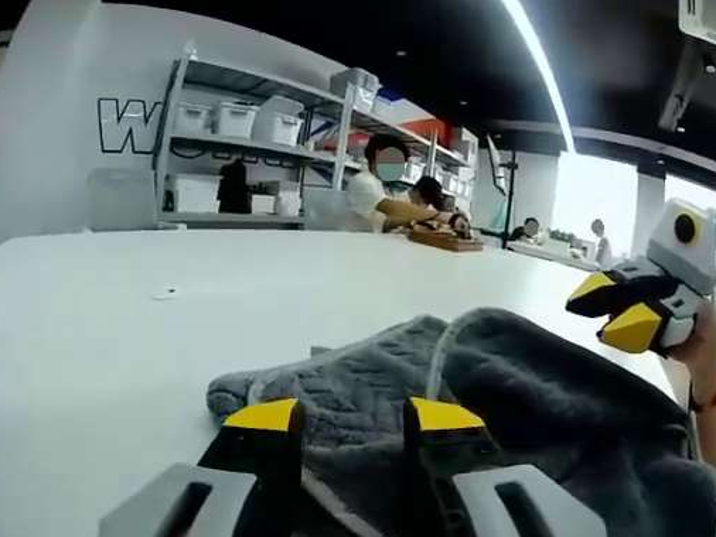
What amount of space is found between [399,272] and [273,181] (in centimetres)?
231.3

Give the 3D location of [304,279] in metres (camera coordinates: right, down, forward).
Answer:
(-0.090, 0.018, 0.506)

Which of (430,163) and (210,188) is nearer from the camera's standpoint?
(210,188)

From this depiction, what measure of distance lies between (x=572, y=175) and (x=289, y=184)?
5183mm

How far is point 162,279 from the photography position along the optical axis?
380mm

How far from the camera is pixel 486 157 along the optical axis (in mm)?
5391

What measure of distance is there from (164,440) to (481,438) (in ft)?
0.54

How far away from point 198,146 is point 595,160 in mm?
6272

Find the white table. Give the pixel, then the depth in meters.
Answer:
(105, 355), 0.177 meters

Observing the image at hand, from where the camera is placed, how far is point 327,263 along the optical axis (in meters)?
0.65

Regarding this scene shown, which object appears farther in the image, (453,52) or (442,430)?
(453,52)

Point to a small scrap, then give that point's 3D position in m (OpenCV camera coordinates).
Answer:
(166, 294), at (-0.247, 0.034, 0.329)

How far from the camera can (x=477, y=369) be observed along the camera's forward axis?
0.14m

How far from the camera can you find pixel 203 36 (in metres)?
1.80

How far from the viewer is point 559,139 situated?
14.202ft

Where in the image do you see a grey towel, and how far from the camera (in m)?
(515, 397), 0.132 m

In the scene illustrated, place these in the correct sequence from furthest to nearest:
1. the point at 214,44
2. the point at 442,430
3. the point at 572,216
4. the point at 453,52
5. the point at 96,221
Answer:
the point at 572,216 > the point at 453,52 > the point at 214,44 > the point at 96,221 > the point at 442,430

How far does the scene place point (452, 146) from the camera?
476.6 cm

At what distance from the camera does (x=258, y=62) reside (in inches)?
90.26

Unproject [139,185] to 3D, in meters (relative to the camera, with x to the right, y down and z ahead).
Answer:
(-1.291, -0.492, 1.378)
